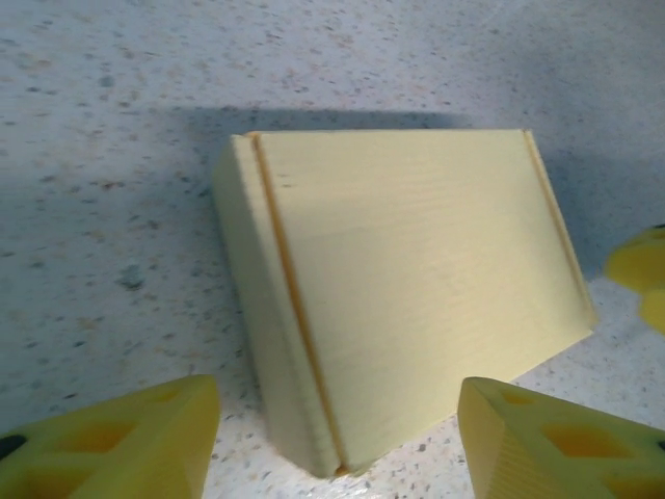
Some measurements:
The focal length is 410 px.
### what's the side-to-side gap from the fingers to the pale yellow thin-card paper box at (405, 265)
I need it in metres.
right: 0.023 m

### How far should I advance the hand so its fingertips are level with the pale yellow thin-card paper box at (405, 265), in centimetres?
5.4 cm

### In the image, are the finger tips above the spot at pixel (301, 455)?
yes

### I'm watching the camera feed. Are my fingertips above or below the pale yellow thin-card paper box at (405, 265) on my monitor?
below

